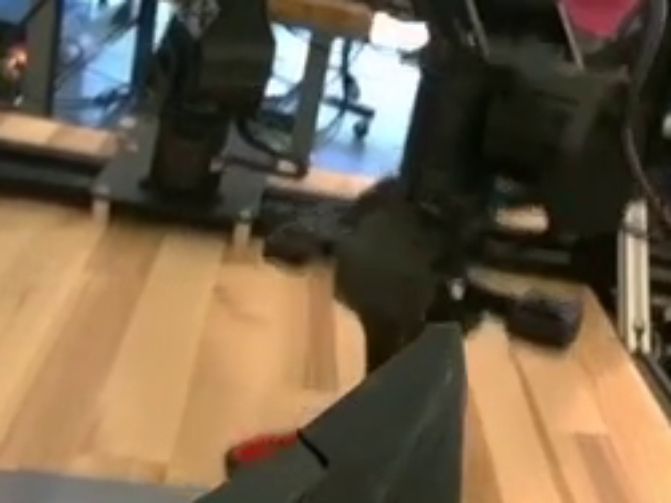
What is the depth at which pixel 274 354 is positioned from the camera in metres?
0.58

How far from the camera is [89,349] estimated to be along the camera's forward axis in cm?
55.7

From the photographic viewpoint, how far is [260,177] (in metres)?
0.79

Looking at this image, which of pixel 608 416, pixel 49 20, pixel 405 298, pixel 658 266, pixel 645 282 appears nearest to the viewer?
pixel 405 298

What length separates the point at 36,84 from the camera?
6.448 ft

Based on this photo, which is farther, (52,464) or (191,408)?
(191,408)

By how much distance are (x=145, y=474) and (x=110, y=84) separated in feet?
7.63

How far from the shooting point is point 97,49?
2521 millimetres

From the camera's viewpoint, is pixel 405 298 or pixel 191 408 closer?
pixel 405 298

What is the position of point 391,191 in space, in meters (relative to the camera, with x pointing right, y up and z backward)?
(0.032, 0.033, -0.471)

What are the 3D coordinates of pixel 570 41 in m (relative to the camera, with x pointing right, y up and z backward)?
(0.129, 0.116, -0.458)

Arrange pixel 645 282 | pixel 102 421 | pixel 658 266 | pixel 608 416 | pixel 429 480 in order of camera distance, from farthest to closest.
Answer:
1. pixel 658 266
2. pixel 645 282
3. pixel 608 416
4. pixel 102 421
5. pixel 429 480

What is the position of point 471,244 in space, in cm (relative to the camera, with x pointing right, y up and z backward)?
(7.3, 0.4, -45.6)

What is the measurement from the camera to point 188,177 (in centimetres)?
72.9

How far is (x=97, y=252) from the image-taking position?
67.1cm

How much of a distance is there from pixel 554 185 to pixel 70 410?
0.938 ft

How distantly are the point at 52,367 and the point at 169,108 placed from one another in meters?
0.24

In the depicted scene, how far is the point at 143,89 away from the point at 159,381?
274 millimetres

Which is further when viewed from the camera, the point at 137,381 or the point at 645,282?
the point at 645,282

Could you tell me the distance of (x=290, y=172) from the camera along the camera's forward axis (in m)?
0.83

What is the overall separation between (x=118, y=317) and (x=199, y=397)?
0.323 feet

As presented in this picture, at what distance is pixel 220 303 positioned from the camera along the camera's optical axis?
0.64 m

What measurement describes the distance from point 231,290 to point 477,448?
22.5 centimetres
